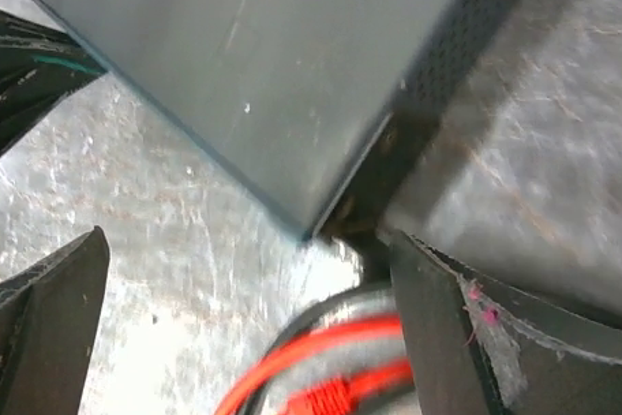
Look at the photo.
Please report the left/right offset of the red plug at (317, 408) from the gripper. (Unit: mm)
right by 23
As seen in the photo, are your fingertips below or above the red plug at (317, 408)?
above
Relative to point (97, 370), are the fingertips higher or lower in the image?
higher
